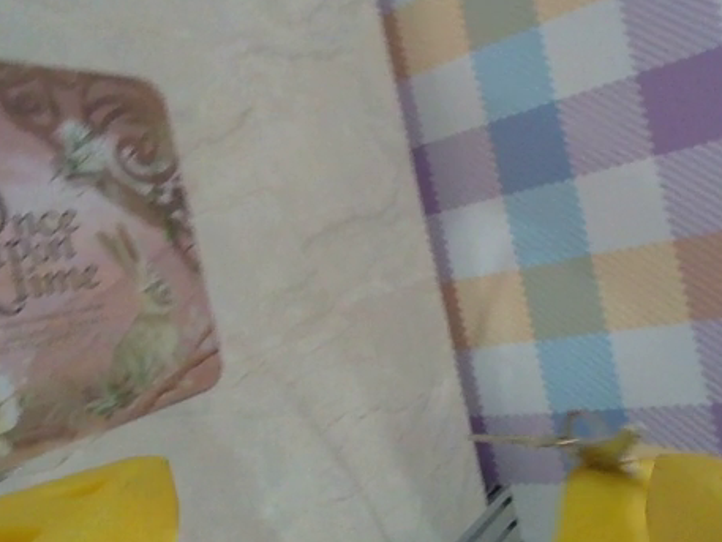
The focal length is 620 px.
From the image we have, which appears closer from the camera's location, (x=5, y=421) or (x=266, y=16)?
(x=5, y=421)

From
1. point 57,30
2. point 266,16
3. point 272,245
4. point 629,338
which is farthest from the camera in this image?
point 629,338

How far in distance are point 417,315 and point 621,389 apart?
0.24 metres

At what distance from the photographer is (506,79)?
2.313ft

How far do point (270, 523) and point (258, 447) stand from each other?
0.06 meters

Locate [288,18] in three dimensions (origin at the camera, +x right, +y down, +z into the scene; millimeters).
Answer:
(-69, -242, 592)

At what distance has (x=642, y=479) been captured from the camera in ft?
0.40

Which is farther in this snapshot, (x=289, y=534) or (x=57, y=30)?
(x=289, y=534)

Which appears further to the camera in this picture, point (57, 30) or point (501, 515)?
point (501, 515)

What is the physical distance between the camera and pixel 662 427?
0.65 meters

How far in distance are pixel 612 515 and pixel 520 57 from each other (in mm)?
655

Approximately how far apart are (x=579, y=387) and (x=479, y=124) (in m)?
0.33

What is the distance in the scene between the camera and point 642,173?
2.063ft

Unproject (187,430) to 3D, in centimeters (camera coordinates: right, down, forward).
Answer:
(-11.8, 10.9, 43.6)

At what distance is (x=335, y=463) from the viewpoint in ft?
1.77

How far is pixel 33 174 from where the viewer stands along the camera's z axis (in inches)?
11.69

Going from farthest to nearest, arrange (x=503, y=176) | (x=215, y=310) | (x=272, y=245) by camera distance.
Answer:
(x=503, y=176), (x=272, y=245), (x=215, y=310)

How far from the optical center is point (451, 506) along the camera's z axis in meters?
0.67

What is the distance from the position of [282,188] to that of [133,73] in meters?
0.15

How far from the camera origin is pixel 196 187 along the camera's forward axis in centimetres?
47.5

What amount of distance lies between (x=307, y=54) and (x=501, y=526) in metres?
0.58

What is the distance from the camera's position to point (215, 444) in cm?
45.1

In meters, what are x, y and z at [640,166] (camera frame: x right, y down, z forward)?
(0.294, -0.110, 0.629)
